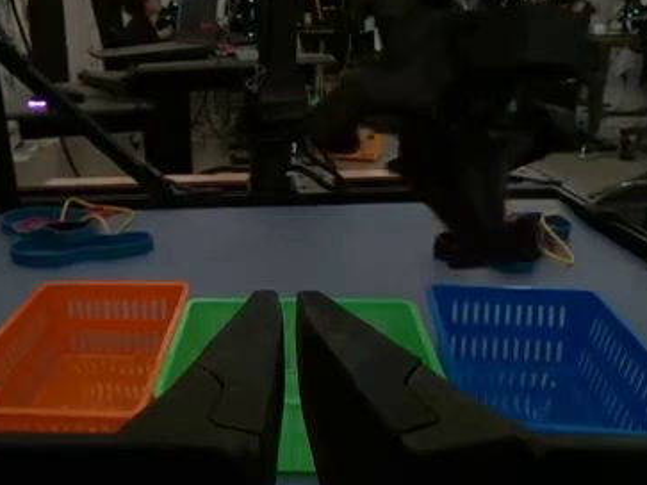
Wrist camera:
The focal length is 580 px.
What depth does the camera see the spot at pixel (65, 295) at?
~40.6 cm.
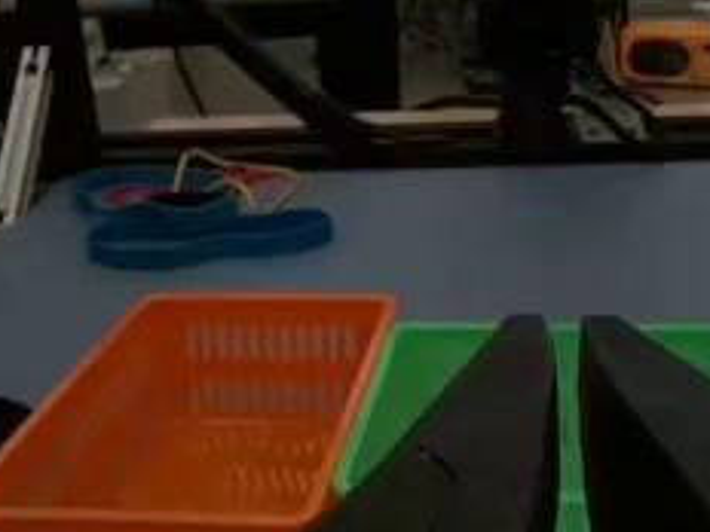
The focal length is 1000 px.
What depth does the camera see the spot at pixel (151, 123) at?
~89.3 cm.
